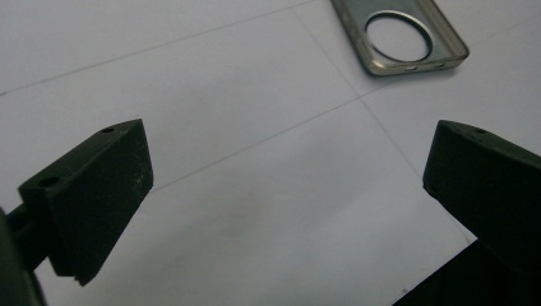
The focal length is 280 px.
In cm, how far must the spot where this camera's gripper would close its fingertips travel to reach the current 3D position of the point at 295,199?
5.6

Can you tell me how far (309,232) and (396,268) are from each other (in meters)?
0.049

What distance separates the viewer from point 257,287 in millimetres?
133

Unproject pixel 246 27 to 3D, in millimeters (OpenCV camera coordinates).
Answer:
(-17, -92, 201)

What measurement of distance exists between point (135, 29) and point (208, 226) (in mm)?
143

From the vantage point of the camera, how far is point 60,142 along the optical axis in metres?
0.150

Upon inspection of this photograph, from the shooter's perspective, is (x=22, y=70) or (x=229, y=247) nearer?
(x=229, y=247)

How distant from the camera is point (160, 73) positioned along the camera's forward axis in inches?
6.93

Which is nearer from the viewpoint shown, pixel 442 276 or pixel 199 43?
pixel 442 276

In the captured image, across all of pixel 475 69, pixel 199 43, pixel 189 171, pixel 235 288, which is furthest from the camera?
pixel 475 69

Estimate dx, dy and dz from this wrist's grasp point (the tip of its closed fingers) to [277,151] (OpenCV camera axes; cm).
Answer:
(-0.1, 0.3, 5.7)

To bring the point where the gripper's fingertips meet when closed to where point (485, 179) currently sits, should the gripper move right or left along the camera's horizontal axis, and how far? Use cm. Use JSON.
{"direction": "right", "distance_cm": 4.9}

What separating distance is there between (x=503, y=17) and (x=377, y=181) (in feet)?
0.685

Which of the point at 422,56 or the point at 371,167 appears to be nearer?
the point at 371,167

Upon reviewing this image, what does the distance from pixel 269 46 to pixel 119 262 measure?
0.160 meters

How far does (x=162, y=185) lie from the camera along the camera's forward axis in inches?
5.82

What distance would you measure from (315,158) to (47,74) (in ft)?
0.554

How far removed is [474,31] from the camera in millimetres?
228

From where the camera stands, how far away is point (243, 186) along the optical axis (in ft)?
0.502

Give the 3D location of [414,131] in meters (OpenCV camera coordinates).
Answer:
(0.094, -0.014, 0.182)

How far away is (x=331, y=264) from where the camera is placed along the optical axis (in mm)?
142

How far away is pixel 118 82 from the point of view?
170 millimetres

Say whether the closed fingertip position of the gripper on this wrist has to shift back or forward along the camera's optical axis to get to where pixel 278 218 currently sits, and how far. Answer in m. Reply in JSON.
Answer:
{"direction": "forward", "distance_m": 0.041}

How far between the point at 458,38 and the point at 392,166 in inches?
4.99

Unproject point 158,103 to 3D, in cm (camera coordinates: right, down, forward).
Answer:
(-6.8, -3.0, 16.7)

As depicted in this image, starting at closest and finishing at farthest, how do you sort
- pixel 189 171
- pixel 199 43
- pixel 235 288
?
pixel 235 288 < pixel 189 171 < pixel 199 43

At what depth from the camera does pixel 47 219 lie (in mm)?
53
